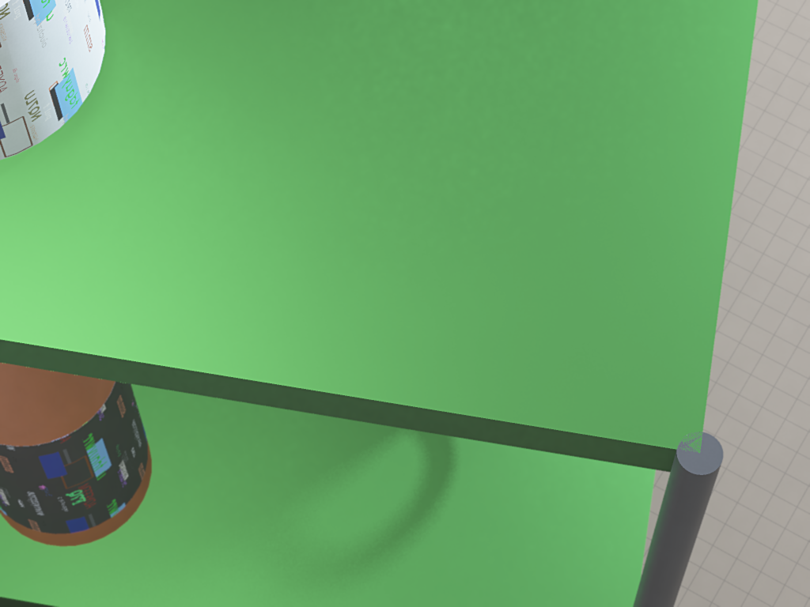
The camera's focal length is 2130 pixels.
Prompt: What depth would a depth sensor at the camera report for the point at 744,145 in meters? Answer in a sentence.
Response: From where the picture was taken, the point at 744,145 is about 0.981 m away.

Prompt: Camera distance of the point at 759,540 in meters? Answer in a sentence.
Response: The point at 759,540 has a depth from the camera of 0.895 m.

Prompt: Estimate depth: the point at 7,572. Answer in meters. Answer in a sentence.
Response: The distance from the camera to the point at 7,572 is 0.872 m.

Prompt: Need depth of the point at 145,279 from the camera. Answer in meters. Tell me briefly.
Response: The point at 145,279 is at a depth of 0.638 m.

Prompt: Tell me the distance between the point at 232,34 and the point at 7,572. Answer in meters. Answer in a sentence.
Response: The distance from the point at 232,34 to the point at 7,572 is 0.297 m.

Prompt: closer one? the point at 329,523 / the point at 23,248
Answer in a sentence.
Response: The nearer to the camera, of the point at 329,523 and the point at 23,248, is the point at 23,248.

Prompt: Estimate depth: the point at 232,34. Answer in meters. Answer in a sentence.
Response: Relative to the camera, the point at 232,34 sits at a depth of 0.677 m.

